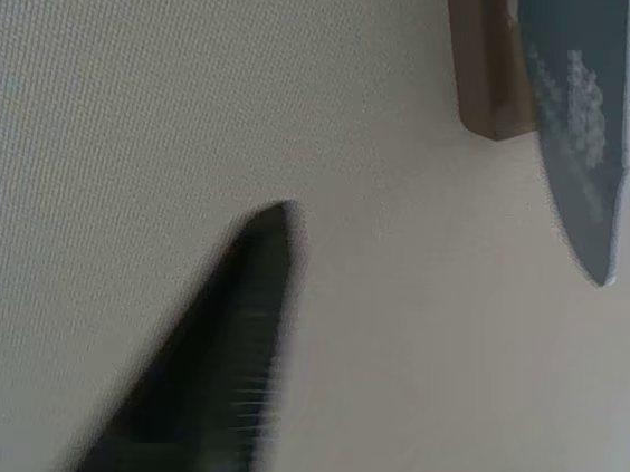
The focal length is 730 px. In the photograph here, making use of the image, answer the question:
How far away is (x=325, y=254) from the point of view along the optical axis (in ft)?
0.930

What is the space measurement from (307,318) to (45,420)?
0.107 meters

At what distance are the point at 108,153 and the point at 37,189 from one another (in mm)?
24

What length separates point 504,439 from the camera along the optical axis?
396mm

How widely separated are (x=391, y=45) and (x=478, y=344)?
16.2cm

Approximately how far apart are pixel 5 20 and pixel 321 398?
0.652ft

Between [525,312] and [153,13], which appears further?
[525,312]

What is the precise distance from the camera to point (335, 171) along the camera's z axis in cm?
26.3

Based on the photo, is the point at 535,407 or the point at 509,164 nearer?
the point at 509,164

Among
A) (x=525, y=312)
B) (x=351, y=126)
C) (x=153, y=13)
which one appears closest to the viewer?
(x=153, y=13)

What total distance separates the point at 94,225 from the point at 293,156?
0.224 ft

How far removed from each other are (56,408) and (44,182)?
0.101 meters

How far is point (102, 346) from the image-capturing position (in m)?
0.282

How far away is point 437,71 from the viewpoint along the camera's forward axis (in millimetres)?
249

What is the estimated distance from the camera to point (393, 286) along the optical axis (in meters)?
0.303

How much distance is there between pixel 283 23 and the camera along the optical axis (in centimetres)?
22.6

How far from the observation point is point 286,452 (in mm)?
347

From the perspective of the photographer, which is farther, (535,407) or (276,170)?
(535,407)

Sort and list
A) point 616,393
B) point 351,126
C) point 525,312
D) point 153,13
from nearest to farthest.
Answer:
point 153,13
point 351,126
point 525,312
point 616,393

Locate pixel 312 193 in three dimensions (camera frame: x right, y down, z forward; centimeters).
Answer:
(0.0, -1.5, 26.5)

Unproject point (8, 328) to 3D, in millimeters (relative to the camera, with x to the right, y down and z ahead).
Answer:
(-103, 32, 267)

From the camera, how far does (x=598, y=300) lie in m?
0.351

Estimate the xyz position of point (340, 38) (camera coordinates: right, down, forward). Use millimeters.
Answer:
(9, -62, 234)
